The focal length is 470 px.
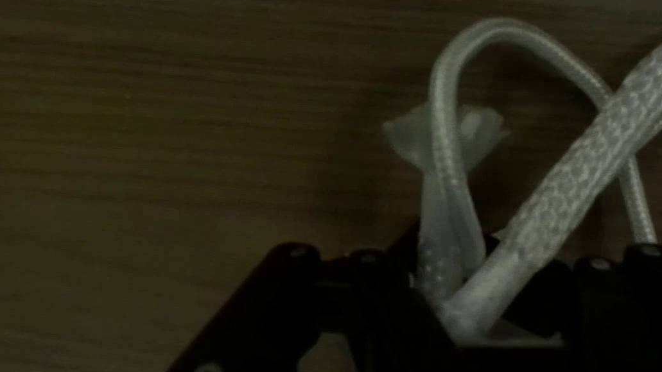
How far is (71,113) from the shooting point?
0.549ft

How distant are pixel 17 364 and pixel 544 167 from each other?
21.2 centimetres

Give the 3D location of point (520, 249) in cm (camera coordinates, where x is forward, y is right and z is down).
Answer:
(11.9, 4.8, 1.6)

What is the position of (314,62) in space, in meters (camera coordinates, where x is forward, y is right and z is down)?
(0.157, -0.006, -0.041)

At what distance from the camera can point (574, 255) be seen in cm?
16.4

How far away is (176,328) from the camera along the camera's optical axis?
0.601ft

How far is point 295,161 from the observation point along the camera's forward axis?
0.17 metres

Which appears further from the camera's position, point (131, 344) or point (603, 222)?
point (131, 344)

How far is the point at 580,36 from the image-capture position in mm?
148

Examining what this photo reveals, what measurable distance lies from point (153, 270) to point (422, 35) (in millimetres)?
128

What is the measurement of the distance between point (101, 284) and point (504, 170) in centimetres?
15.3

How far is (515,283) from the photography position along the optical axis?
120mm

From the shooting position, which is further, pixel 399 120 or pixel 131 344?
pixel 131 344

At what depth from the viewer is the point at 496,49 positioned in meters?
0.15

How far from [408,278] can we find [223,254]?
3.29 inches

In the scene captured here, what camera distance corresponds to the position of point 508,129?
0.513 feet
